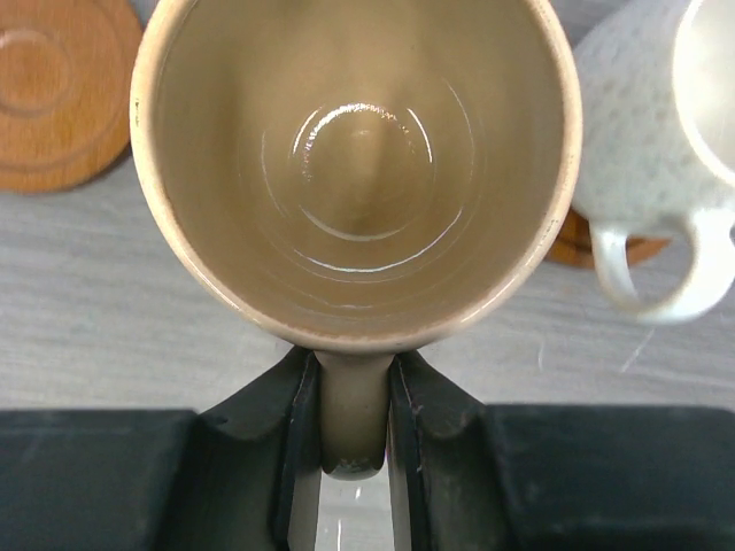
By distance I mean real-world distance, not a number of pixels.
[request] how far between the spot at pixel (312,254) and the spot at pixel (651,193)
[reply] 12.0 centimeters.
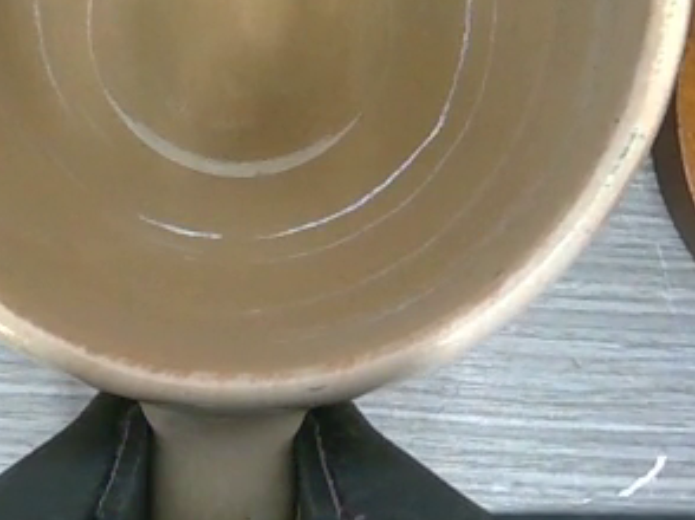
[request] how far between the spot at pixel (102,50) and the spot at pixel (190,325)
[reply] 6.2 centimeters.
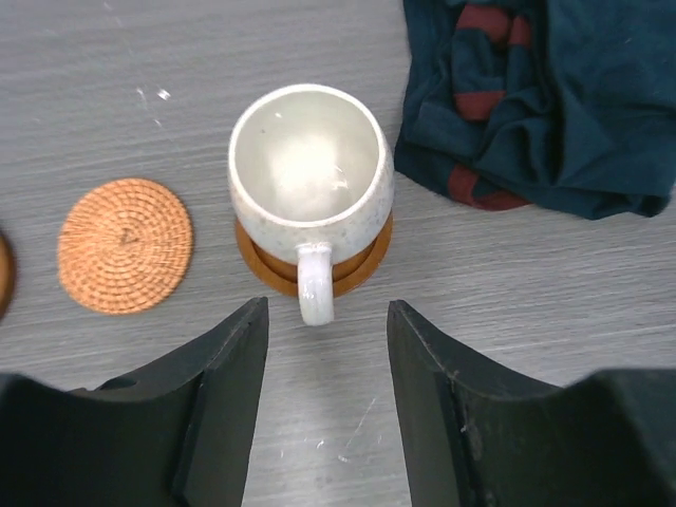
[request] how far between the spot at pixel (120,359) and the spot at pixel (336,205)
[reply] 18.6 centimeters.
